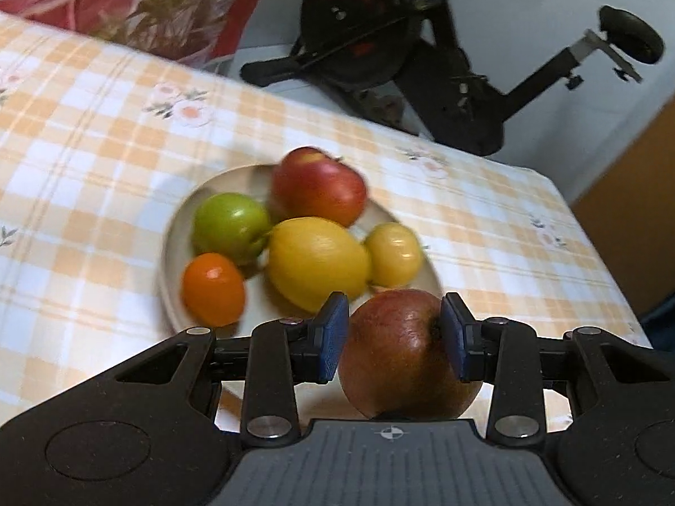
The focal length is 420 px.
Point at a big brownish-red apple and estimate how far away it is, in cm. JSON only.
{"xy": [312, 184], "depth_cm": 27.2}
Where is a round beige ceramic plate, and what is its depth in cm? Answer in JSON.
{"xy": [265, 305], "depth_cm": 24.9}
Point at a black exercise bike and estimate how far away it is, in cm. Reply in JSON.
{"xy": [365, 6], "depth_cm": 123.7}
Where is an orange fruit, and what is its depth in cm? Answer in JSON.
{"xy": [211, 280], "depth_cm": 20.7}
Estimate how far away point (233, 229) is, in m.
0.230
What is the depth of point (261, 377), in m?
0.076
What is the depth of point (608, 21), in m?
0.882
